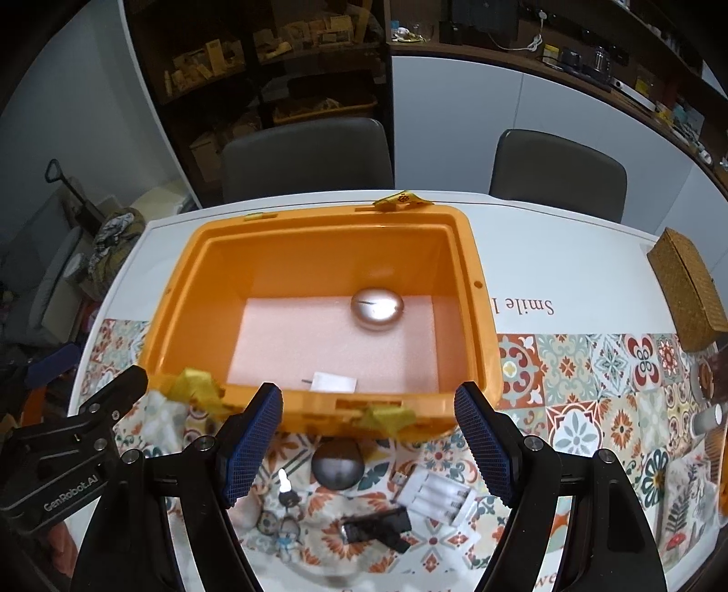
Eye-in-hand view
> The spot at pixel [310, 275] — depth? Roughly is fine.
13 inches
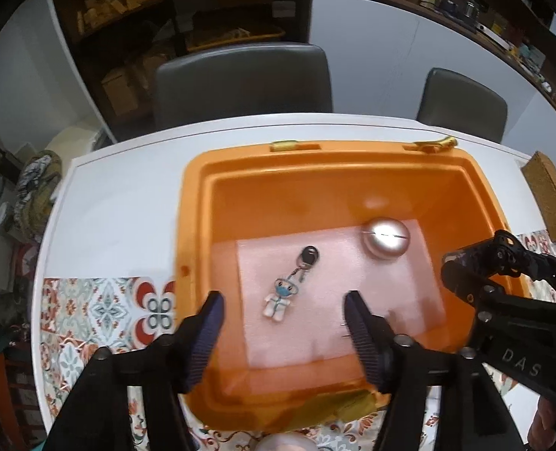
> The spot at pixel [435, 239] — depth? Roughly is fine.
10 inches
